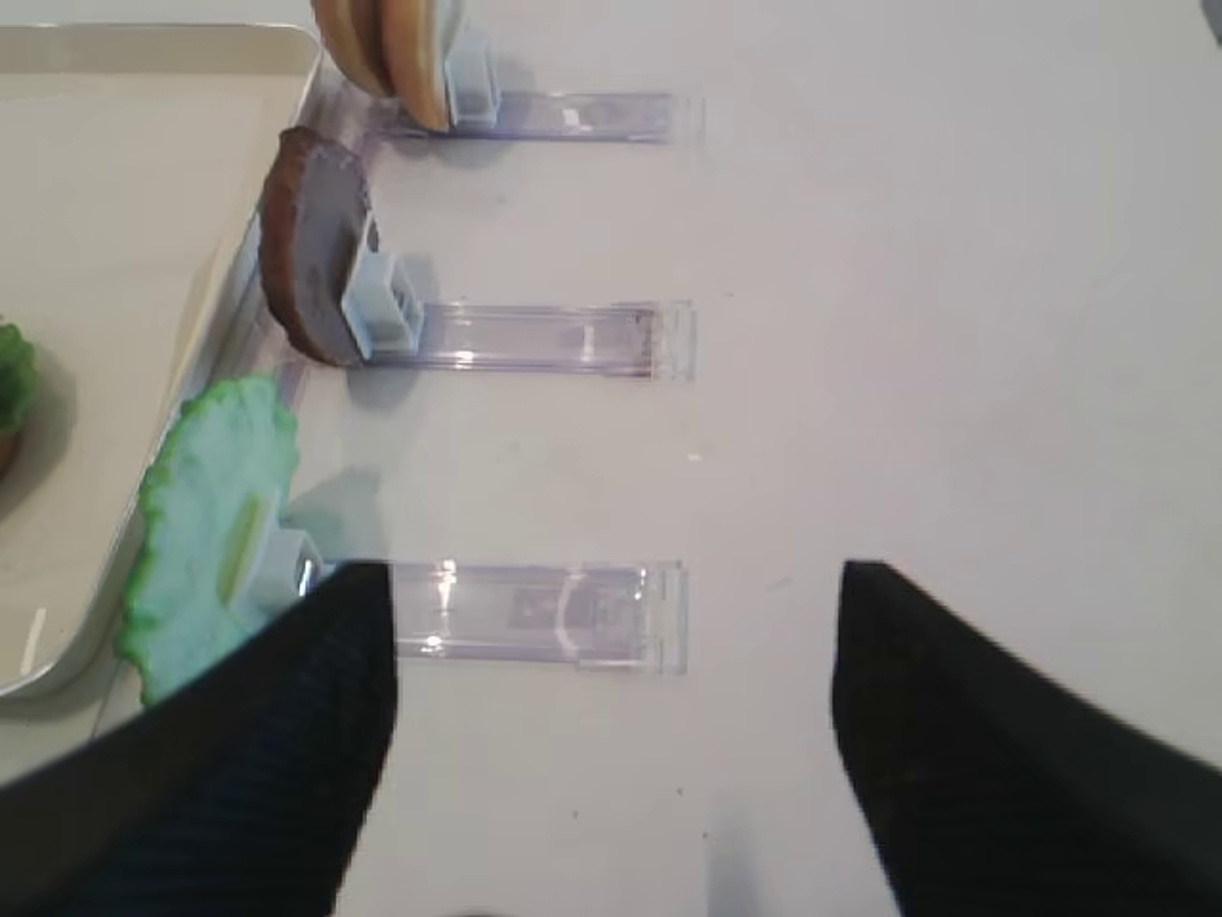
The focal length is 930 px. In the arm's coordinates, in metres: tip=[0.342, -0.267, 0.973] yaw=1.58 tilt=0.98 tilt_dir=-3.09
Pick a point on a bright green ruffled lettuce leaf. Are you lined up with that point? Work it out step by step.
Bright green ruffled lettuce leaf: at (201, 526)
Where the gripper would land, going straight down: (647, 878)
Gap right in the image ≈ -0.125 m
Gap up in the image ≈ 0.080 m
Image right, in the arm's axes = (cos(yaw), sin(yaw)) = (cos(1.58), sin(1.58)) = (-0.009, 1.000)
Image up, in the arm's axes = (-sin(yaw), cos(yaw)) = (-1.000, -0.009)
Move = gap right × image right + gap up × image up = -0.125 × (-0.009, 1.000) + 0.080 × (-1.000, -0.009) = (-0.079, -0.126) m
New position = tip + move = (0.342, -0.267) + (-0.079, -0.126) = (0.263, -0.393) m
Length of the move = √((-0.079)² + (-0.126)²) = 0.149 m
Lined up (within 0.02 m)? 0.149 ≥ 0.02, so no
